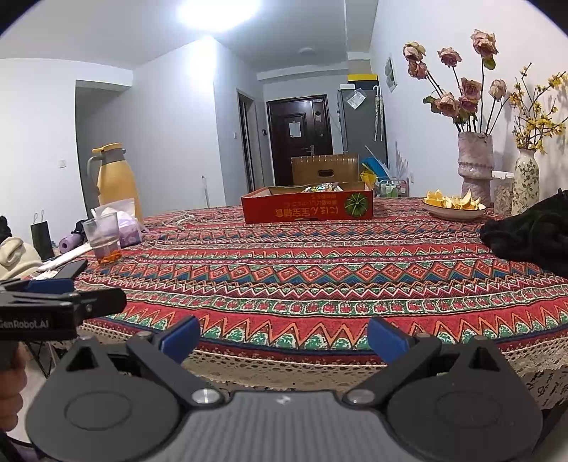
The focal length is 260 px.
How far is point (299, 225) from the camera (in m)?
0.597
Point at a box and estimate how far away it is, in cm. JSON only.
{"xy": [275, 204], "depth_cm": 63.6}
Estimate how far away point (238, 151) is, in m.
3.472
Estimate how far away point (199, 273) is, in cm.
39.2
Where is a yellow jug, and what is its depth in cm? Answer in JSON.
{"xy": [115, 185], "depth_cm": 66.6}
